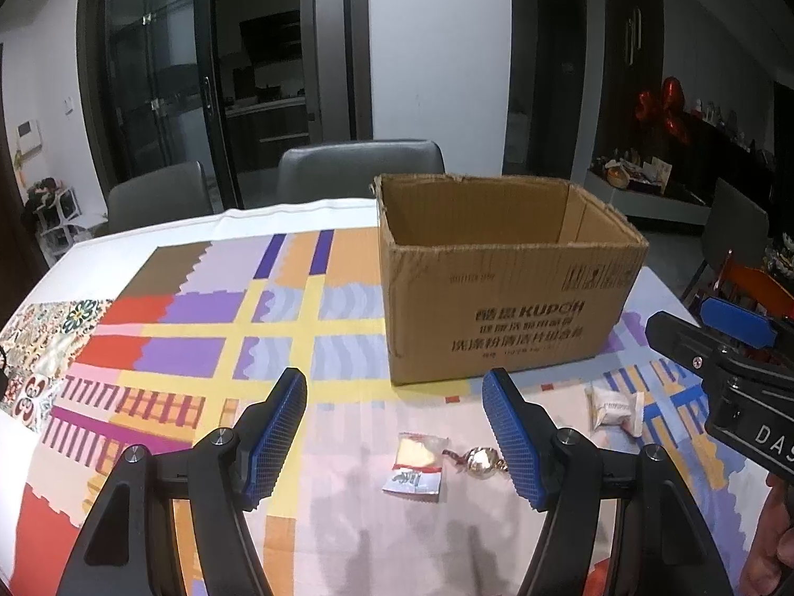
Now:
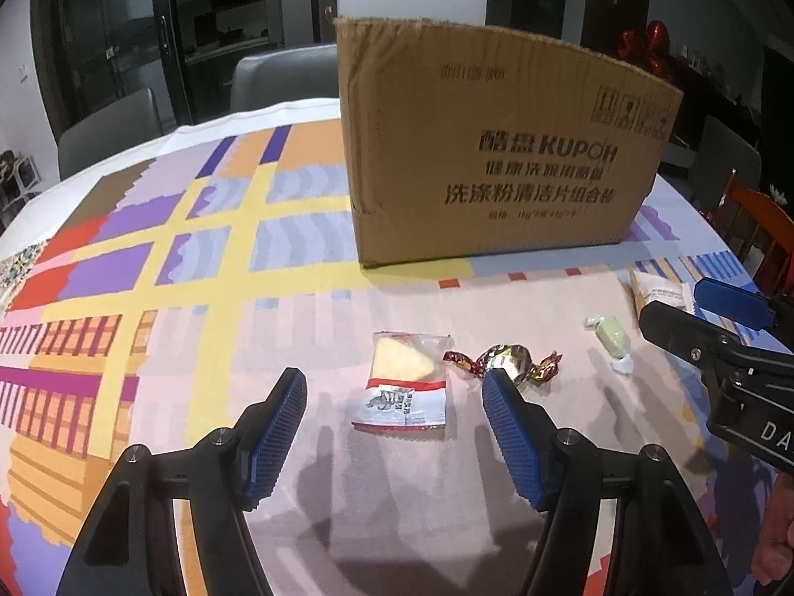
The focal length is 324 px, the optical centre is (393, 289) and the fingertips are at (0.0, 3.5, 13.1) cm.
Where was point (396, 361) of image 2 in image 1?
[412, 454]
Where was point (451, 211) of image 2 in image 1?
[456, 354]
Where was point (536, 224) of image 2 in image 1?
[519, 356]
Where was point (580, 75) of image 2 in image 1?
[553, 263]
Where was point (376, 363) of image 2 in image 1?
[399, 454]
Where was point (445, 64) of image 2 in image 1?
[453, 275]
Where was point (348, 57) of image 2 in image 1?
[389, 271]
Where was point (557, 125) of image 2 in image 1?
[534, 298]
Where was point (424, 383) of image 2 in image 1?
[428, 468]
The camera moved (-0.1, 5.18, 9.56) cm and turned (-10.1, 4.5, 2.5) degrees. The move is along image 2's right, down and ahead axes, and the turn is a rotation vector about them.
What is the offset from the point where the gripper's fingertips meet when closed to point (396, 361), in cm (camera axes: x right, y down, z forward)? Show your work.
Same point in image 1: (412, 454)
Lens distortion: too large to triangulate
Estimated depth ≈ 16.0 cm
Right of the camera = (x - centre x) * depth / focal length = (396 - 393) * 16.0 / 324 = 0.1 cm
Down from the camera = (y - centre y) * depth / focal length = (361 - 289) * 16.0 / 324 = 3.6 cm
From the fingertips = (right, down, depth) - fingertips = (0.1, 3.6, 16.0) - (0.0, 3.5, 13.1) = (0.1, 0.1, 2.9) cm
Would closing now pinch that exact spot? no
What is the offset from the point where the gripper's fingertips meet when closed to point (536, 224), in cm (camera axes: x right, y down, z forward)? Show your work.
Same point in image 1: (519, 356)
Lens distortion: too large to triangulate
Estimated depth ≈ 20.5 cm
Right of the camera ≈ 9.8 cm
Down from the camera ≈ -4.5 cm
From the fingertips = (right, down, depth) - fingertips = (9.8, -4.5, 20.5) - (0.0, 3.5, 13.1) = (9.8, -8.0, 7.4) cm
Would closing now pinch that exact spot? no
